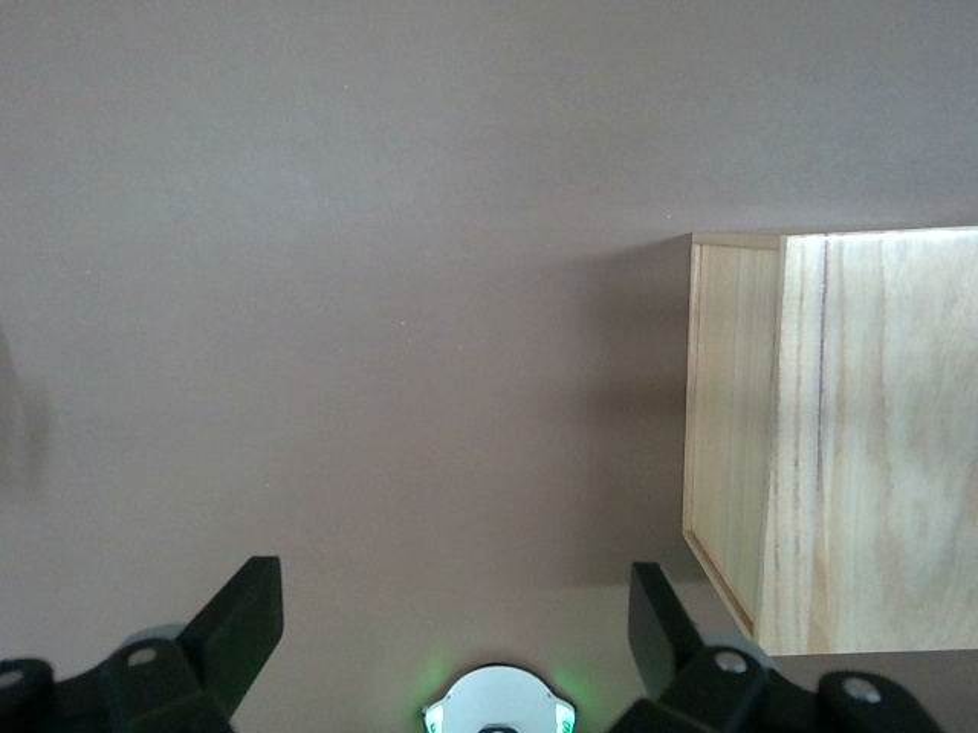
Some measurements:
How far forward along the approach axis does the wooden box @ (856, 442) sit relative to the gripper's fingertips?
Answer:
0.279 m.
For the wooden box @ (856, 442), what's the left/right correction for the gripper?
Answer:
0.283 m to the right.
